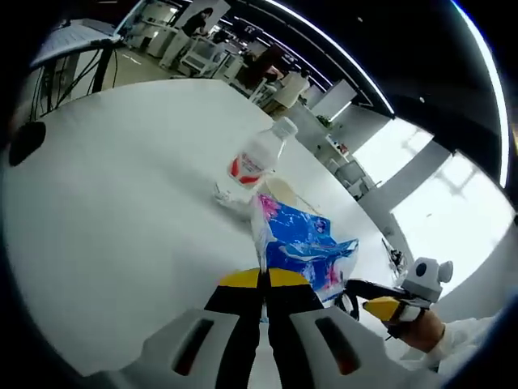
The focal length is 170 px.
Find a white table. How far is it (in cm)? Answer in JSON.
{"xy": [121, 202], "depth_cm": 16.9}
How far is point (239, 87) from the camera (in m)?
2.145
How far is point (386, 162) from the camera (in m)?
3.041
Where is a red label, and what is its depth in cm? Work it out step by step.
Pixel: (246, 170)
Edge pixels: (233, 160), (258, 179)
Apparent size = sqrt((258 - 233)**2 + (179 - 160)**2) = 31 px
Real size ~ 4.7 cm
Depth = focal length * real size / apparent size = 170 * 4.7 / 31 = 25.8 cm
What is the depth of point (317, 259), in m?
0.143
